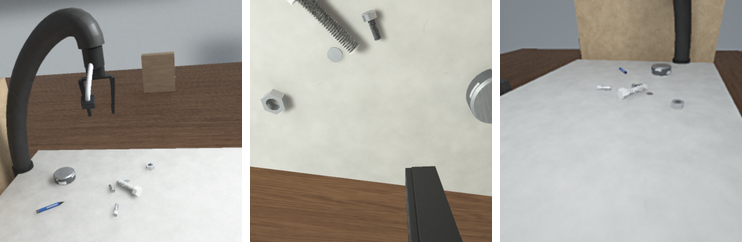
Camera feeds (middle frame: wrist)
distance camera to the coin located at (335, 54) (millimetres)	385
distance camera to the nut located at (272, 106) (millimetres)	434
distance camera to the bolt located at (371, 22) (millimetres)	344
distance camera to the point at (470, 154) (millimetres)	478
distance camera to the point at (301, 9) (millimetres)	355
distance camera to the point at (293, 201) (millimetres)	1557
